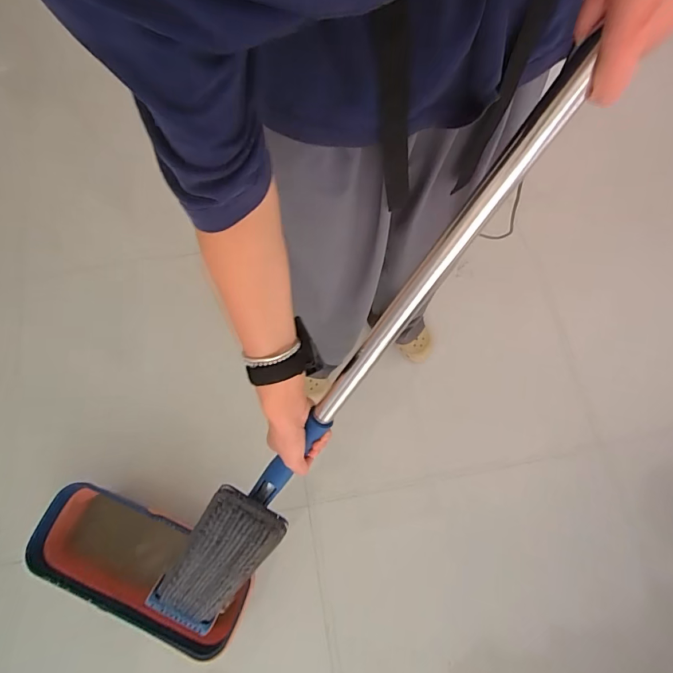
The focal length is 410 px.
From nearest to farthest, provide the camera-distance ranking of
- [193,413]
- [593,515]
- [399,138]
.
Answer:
[399,138] < [593,515] < [193,413]

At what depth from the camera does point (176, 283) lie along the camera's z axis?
1.949 m

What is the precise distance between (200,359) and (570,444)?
4.803 feet

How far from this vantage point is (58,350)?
4.642 feet

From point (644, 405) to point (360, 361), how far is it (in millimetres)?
1899

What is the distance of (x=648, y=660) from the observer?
40.08 inches

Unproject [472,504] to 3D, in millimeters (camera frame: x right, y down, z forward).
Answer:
(395, 489, 1179)

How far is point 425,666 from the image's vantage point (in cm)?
101.3

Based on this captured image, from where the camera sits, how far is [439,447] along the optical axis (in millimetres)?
1204

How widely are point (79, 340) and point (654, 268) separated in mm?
2464

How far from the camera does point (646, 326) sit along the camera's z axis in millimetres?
1832

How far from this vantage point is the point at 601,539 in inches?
45.85

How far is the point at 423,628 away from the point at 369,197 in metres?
1.065

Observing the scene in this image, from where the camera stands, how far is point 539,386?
1277 mm

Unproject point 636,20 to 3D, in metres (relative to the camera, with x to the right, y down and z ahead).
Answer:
(0.166, -0.175, 0.223)

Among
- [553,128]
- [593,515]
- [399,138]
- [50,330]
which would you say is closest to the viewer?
[553,128]

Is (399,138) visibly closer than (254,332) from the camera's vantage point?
No

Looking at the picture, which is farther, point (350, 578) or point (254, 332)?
point (350, 578)

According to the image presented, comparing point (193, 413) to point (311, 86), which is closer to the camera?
point (311, 86)

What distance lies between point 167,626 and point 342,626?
15.93 inches

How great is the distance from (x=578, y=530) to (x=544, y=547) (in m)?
0.119

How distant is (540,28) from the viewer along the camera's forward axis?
0.397m

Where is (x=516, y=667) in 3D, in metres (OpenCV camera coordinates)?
(0.460, 0.842, 1.035)
